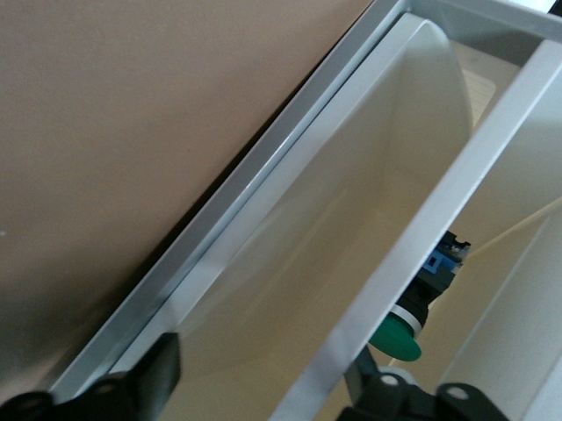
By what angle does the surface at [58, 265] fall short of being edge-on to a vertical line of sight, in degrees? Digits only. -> 90
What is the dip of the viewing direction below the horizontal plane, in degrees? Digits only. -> 21
